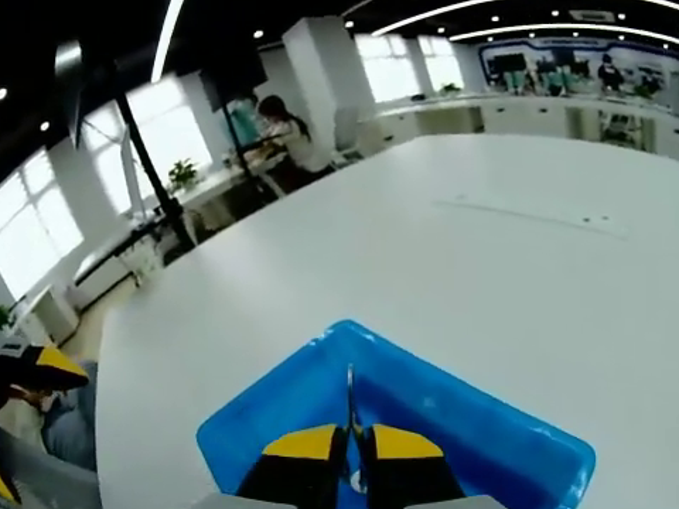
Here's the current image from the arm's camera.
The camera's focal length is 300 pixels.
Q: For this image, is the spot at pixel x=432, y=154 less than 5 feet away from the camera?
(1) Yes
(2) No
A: 1
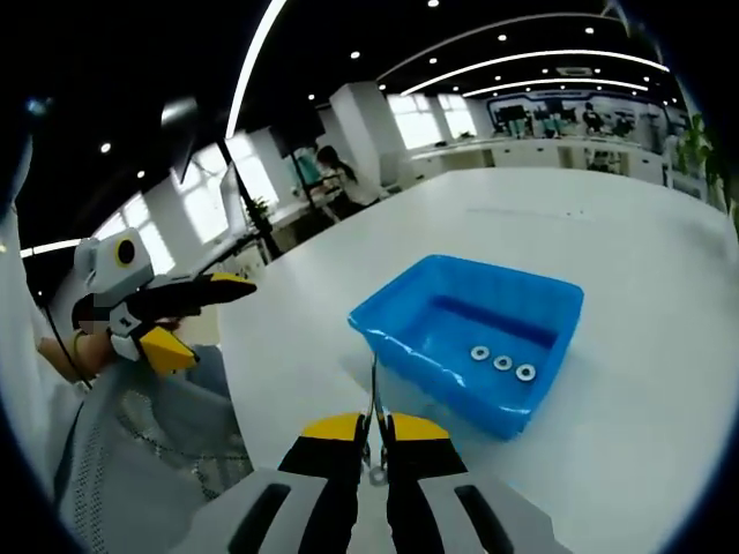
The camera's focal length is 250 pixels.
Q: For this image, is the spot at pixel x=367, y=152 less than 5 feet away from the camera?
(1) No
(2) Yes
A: 1
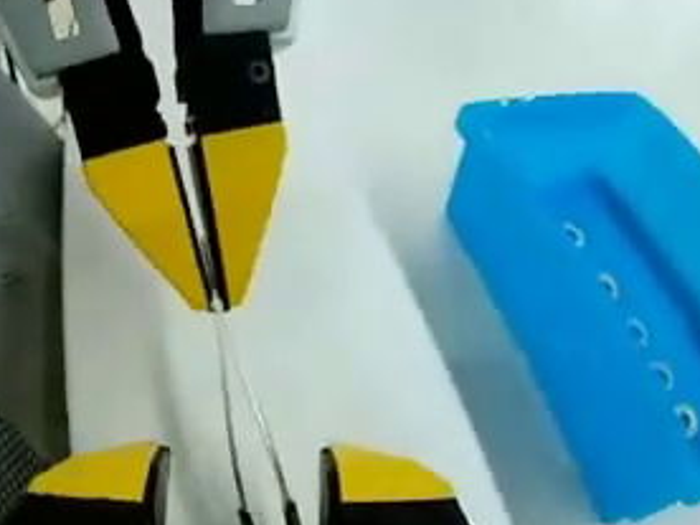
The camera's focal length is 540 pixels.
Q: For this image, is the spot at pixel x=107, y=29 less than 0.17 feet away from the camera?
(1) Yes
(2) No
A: 2
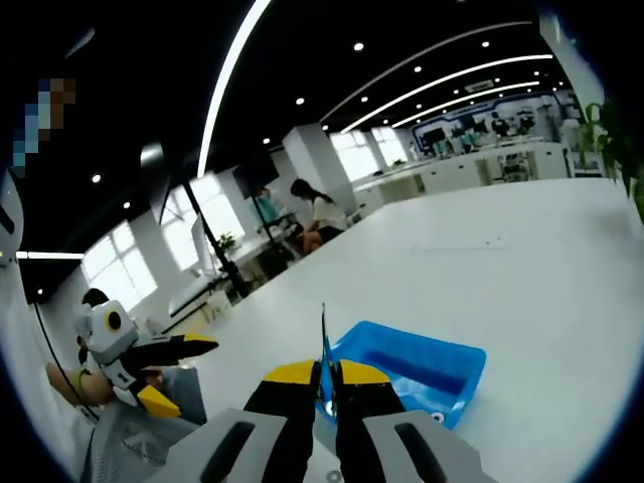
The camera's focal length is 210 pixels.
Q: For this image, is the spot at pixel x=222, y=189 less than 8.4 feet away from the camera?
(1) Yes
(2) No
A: 2
